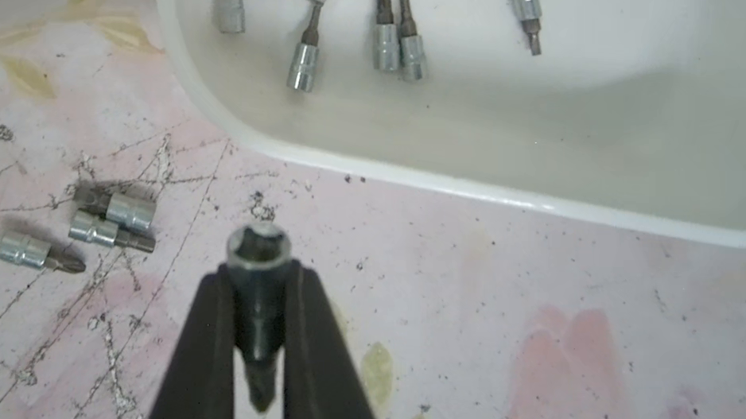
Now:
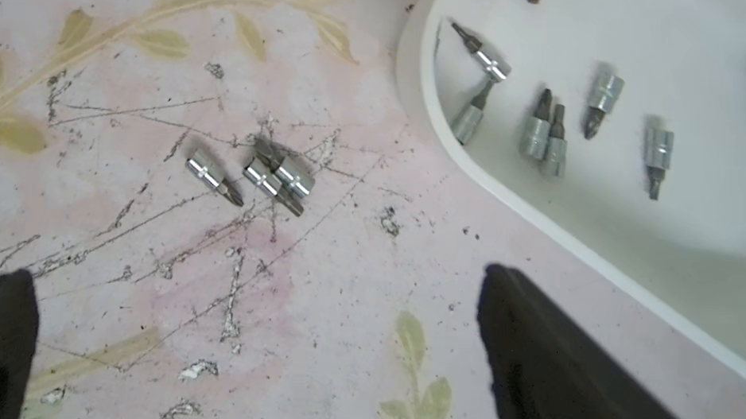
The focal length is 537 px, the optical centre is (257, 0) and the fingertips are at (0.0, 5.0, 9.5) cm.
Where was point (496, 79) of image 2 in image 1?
[320, 2]
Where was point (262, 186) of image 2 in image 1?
[95, 240]
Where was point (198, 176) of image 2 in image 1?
[17, 263]
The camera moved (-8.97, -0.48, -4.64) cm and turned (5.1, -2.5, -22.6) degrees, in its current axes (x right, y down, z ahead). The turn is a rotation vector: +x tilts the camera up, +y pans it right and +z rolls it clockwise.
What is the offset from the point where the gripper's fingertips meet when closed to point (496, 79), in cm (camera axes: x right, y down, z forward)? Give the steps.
In image 1: (320, 2)
Lens distortion: small
Corrected for the turn = (320, 2) rotated by (-5.1, 2.5, 22.6) degrees = (329, 78)
Shift in x = 329 - 496 = -167 px
Pixels from centre = 329 - 257 = 72 px
Depth = (focal length × move right - pixels from centre × move ahead) / shift = (537 × (-8.97) - 72 × (-4.64)) / (-167) = (-4816.89 - (-334.08)) / (-167) = -4482.81 / (-167) = 26.8 cm
Right of the camera ≈ 12.0 cm
Down from the camera ≈ 3.7 cm
Offset = (right, down, depth) - fingertips = (12.0, 3.7, 26.8) - (0.0, 5.0, 9.5) = (12.0, -1.3, 17.3) cm
Between the fingers? no
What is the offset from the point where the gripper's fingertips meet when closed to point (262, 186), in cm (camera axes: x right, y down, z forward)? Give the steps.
In image 1: (95, 240)
Lens distortion: small
Corrected for the turn = (95, 240) rotated by (-5.1, 2.5, 22.6) degrees = (23, 215)
Shift in x = 23 - 262 = -239 px
Pixels from centre = 23 - 257 = -234 px
Depth = (focal length × move right - pixels from centre × move ahead) / shift = (537 × (-8.97) - (-234) × (-4.64)) / (-239) = (-4816.89 - 1085.76) / (-239) = -5902.65 / (-239) = 24.7 cm
Right of the camera ≈ 0.2 cm
Down from the camera ≈ 8.0 cm
Offset = (right, down, depth) - fingertips = (0.2, 8.0, 24.7) - (0.0, 5.0, 9.5) = (0.2, 3.0, 15.2) cm
Between the fingers? no
